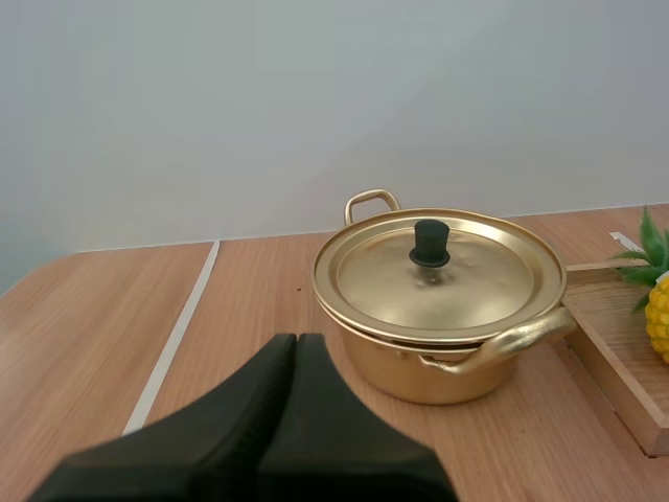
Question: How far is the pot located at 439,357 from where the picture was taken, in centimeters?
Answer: Roughly 22.2 centimeters.

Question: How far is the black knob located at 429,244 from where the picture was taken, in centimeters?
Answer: Roughly 27.0 centimeters.

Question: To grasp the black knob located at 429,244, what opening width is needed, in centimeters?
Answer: Roughly 2.1 centimeters.

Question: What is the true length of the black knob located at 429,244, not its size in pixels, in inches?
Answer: Roughly 1.2 inches.

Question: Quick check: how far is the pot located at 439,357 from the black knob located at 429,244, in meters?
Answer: Roughly 0.079 meters.

